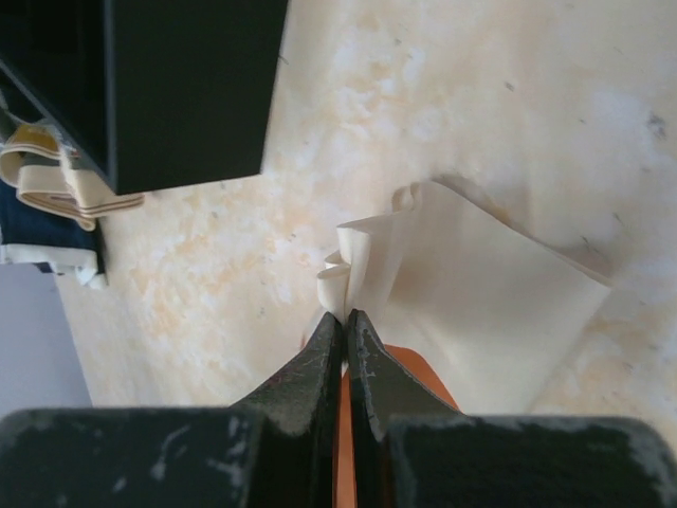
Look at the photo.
The range from the camera to the pale cream cloth near (472, 286) is 6.6 inches.
The distance between the camera and pixel (74, 284) comes out to 23.2 inches.
The segment joining pixel (450, 383) and the pale cream cloth near (472, 286) has a length of 1.8 inches.
Along the camera's viewing axis, pixel (437, 336) is 7.3 inches out.
The distance from the camera to pixel (490, 243) is 6.2 inches.
